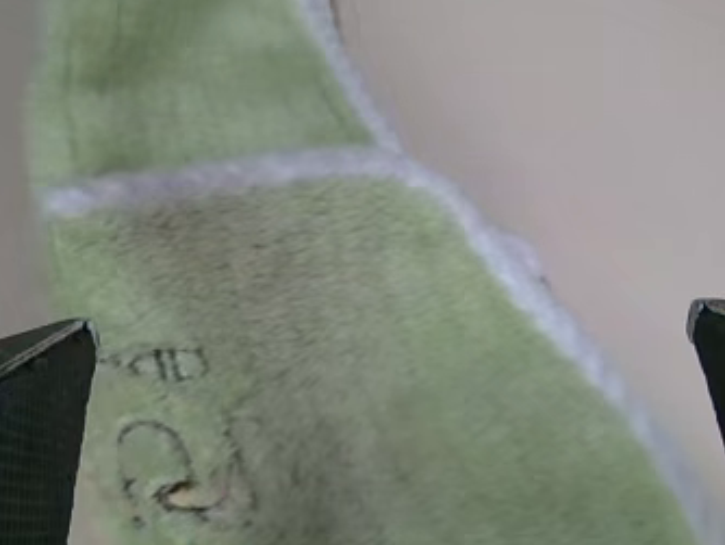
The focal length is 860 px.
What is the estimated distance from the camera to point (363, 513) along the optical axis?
6.78 inches

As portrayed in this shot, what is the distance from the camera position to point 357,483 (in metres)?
0.175

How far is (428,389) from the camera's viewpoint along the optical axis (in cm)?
19.1

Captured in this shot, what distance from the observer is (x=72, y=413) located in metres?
0.092
